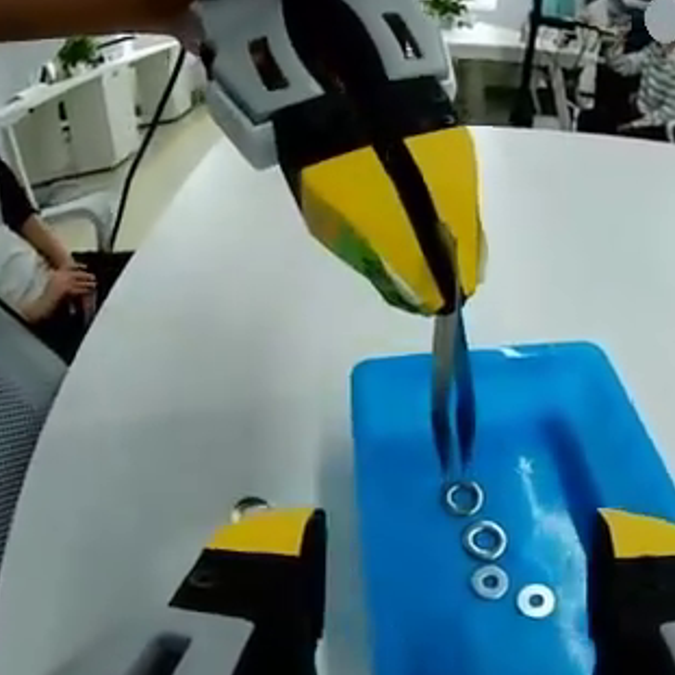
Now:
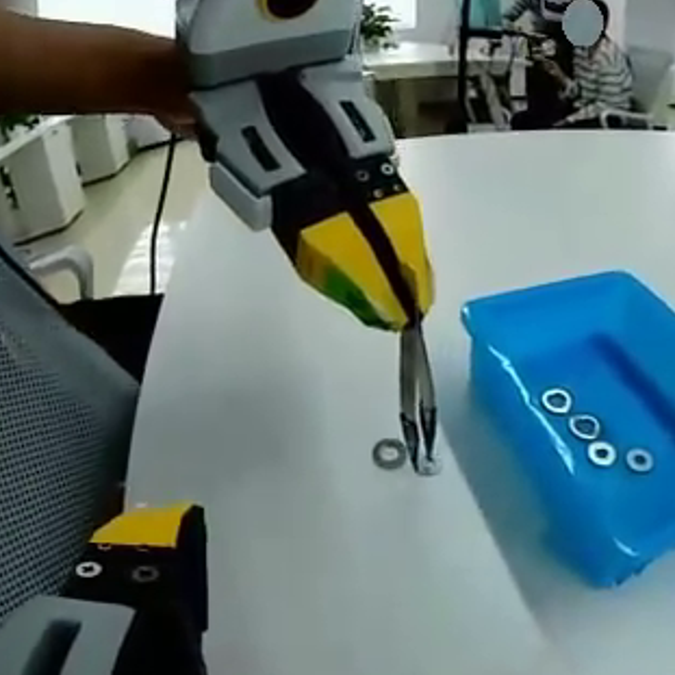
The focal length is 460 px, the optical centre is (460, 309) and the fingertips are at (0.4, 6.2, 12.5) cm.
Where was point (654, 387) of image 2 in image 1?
[595, 499]
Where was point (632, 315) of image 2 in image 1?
[591, 401]
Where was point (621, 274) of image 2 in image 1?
[592, 347]
